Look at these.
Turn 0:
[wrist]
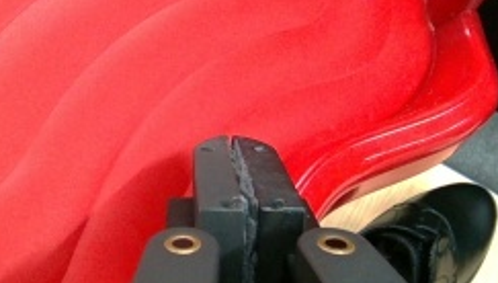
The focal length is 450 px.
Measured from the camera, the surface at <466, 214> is 48.1 cm away.
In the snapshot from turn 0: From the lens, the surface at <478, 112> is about 15.4 cm away.
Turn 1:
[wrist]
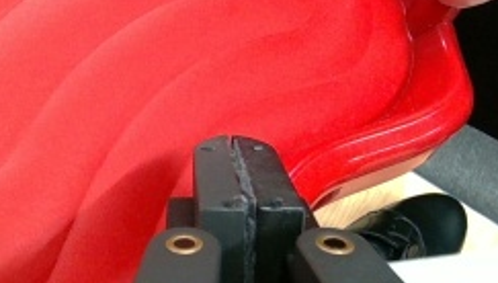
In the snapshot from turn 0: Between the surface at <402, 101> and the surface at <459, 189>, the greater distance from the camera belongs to the surface at <459, 189>.
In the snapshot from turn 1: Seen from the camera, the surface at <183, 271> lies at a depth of 6.6 cm.
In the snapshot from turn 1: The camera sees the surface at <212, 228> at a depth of 8.0 cm.
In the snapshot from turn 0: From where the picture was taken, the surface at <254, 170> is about 9.6 cm away.
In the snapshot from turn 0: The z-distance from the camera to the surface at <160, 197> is 12.1 cm.
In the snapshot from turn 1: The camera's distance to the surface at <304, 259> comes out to 7.2 cm.
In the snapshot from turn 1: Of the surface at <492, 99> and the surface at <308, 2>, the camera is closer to the surface at <308, 2>.
